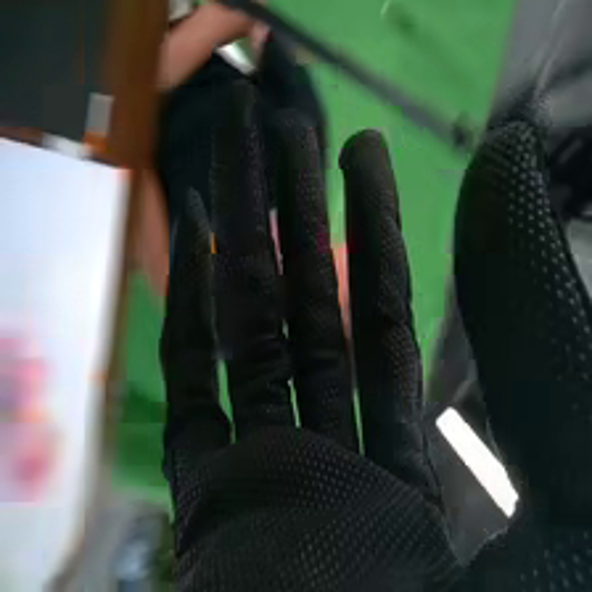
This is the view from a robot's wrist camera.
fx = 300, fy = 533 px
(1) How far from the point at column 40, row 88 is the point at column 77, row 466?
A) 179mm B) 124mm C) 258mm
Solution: C)
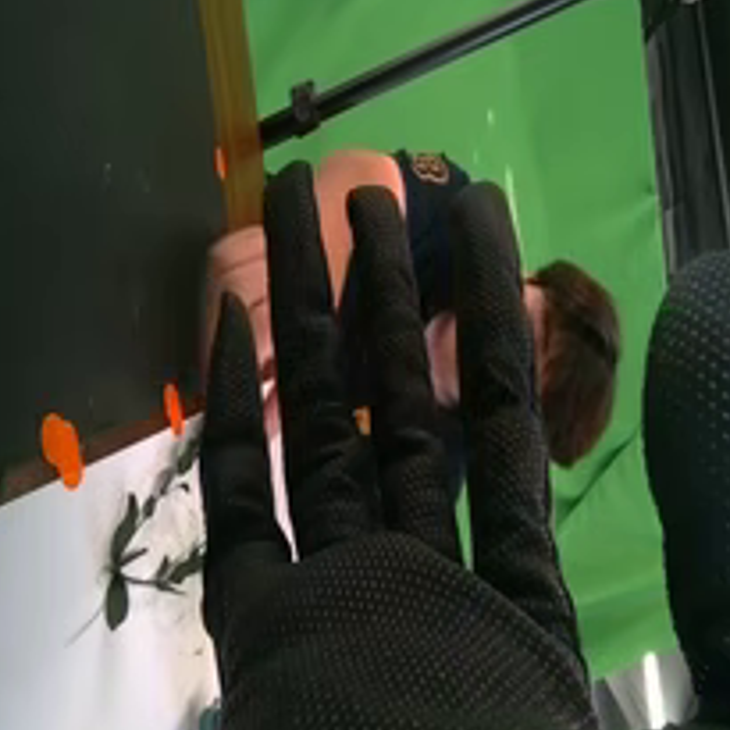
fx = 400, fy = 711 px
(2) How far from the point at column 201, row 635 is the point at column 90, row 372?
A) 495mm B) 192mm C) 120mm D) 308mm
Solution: C)
